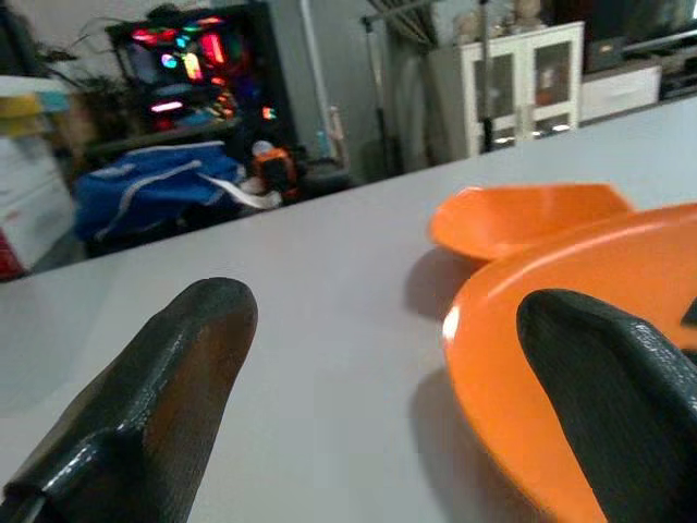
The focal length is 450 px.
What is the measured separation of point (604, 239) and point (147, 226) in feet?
2.513

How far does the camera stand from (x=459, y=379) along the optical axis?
0.213 meters

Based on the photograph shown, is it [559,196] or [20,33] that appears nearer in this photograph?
[559,196]

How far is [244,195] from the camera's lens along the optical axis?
2.818 ft

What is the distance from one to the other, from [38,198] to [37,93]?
21.1cm

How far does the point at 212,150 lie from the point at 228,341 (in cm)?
84.3

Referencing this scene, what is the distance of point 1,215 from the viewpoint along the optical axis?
0.721m

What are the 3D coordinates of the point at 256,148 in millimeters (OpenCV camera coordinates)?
(-211, -249, 987)

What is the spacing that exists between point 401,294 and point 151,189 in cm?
58.8

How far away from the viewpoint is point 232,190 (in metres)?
0.850

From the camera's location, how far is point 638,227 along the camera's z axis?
0.987 ft

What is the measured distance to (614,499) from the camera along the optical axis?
0.071m

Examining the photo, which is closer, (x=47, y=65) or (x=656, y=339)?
(x=656, y=339)

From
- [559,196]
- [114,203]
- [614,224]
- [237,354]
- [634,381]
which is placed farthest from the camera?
[114,203]

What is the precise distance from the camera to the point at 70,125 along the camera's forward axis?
1006 mm

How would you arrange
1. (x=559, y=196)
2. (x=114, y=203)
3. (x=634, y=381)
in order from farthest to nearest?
(x=114, y=203) → (x=559, y=196) → (x=634, y=381)

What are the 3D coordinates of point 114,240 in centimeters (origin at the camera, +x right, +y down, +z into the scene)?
(-45.2, -3.8, 84.3)

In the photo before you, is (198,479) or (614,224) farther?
(614,224)

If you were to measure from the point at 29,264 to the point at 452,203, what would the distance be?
28.80 inches

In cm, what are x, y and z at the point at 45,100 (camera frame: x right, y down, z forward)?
(-61.0, -31.8, 87.7)

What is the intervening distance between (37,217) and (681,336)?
97.5 centimetres

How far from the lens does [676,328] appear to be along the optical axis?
0.818ft

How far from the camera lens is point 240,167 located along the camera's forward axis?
0.941 metres
